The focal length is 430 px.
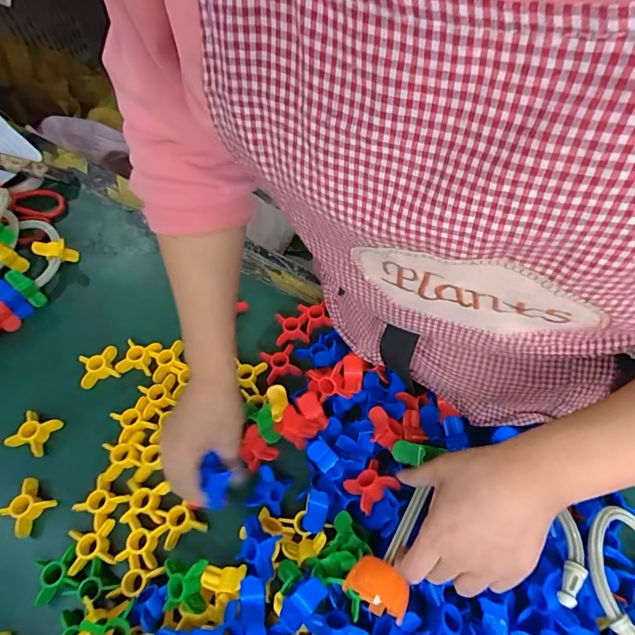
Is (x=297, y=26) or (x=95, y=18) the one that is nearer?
(x=297, y=26)

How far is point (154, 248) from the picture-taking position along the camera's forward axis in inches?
25.49

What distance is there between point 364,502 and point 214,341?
0.643ft

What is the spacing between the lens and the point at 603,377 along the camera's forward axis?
322mm

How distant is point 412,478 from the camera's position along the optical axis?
1.121ft

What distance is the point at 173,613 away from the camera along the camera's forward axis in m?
0.38

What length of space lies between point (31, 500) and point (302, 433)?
0.28m

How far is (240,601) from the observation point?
0.36m

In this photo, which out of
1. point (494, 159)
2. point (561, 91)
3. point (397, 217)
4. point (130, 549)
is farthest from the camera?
point (130, 549)

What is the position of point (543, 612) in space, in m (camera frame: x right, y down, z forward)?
(0.182, 0.236, 0.332)

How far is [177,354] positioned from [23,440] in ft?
0.59

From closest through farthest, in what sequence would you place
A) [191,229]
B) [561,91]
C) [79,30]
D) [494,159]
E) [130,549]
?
[561,91]
[494,159]
[191,229]
[130,549]
[79,30]

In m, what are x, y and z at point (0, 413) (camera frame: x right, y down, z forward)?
(-0.352, 0.107, 0.496)

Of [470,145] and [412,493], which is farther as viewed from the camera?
[412,493]

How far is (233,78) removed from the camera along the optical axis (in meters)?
0.18

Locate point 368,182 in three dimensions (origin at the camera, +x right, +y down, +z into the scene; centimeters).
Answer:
(2.2, -5.6, 18.2)

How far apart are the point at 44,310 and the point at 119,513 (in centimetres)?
29.3

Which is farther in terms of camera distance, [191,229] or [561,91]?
[191,229]

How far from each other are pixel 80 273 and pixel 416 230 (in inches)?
22.39

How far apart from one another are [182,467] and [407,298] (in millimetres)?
248

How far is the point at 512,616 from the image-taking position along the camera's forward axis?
0.33 metres

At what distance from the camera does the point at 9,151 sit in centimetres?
72.0

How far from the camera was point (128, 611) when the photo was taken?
370 millimetres
